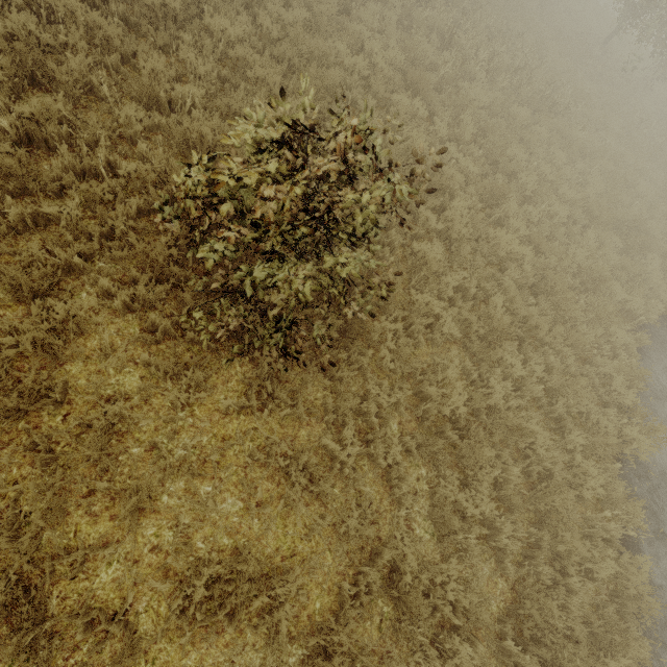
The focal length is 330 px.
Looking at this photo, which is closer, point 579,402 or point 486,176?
point 579,402

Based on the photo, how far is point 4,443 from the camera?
3135mm

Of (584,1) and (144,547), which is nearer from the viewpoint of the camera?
(144,547)

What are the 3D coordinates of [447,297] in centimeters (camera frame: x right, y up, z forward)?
(211, 66, 616)

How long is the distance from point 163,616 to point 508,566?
412 centimetres

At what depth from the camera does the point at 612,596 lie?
197 inches

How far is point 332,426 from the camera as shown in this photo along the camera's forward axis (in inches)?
165

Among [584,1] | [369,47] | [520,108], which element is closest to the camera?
[369,47]

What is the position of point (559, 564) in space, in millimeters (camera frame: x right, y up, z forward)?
(3116, -3188, 4605)

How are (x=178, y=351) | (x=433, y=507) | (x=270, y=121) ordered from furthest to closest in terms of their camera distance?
(x=433, y=507), (x=178, y=351), (x=270, y=121)

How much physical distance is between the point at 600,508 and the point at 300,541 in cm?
535

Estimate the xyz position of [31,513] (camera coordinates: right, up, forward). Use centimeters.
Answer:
(-273, -163, 302)

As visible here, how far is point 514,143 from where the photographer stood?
29.4 feet

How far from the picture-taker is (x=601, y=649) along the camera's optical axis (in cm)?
450

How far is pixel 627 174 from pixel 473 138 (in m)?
6.88

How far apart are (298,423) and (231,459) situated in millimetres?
895

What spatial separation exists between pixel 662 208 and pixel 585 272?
741cm

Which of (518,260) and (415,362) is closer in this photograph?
(415,362)

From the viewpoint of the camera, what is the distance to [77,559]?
9.19 feet

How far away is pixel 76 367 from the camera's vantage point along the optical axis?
3594 mm

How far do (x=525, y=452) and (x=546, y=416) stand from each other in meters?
1.04

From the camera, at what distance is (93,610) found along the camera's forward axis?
2.91 meters

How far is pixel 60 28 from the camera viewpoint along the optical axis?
16.5 ft
